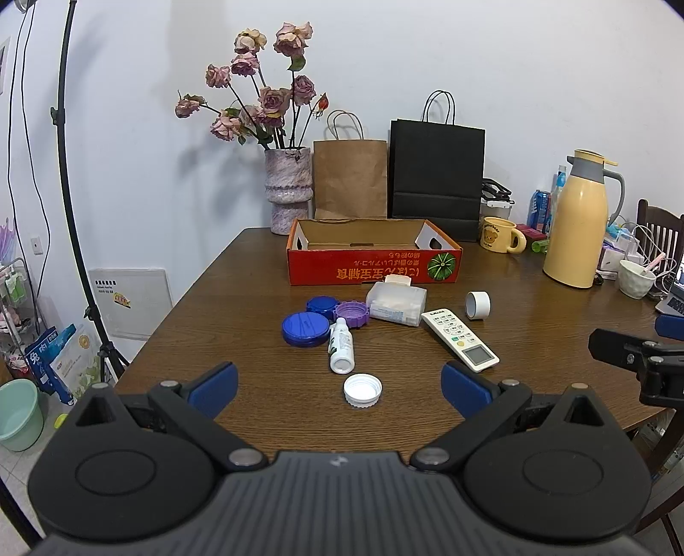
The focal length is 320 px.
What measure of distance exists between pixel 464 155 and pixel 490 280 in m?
0.37

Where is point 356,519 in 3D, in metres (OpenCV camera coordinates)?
(0.003, 0.039, 0.043)

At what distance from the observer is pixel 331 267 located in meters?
0.57

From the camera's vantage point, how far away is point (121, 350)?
1.21 m

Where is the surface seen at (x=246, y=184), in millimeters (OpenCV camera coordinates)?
(-286, -310, 913)

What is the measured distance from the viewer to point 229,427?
289 mm

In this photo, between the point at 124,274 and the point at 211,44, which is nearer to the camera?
the point at 211,44

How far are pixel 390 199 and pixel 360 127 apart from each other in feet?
0.75

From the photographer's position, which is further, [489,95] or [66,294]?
[66,294]

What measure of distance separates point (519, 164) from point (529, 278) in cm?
45.8

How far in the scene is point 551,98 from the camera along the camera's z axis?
2.437 feet

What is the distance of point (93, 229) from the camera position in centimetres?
96.4

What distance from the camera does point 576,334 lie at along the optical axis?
430 mm

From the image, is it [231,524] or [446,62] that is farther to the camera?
[446,62]

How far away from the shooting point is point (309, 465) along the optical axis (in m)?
0.06

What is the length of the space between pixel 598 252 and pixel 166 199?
1.25 m

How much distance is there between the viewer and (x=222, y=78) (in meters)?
0.62

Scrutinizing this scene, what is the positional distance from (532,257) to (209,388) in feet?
2.90

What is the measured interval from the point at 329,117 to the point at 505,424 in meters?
0.92

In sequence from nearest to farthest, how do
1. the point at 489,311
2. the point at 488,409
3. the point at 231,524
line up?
the point at 231,524 < the point at 488,409 < the point at 489,311

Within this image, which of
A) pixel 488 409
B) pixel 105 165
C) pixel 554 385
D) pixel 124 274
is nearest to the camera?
pixel 488 409

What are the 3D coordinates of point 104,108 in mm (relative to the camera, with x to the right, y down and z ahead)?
(-837, -626, 764)

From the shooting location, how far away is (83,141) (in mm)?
808
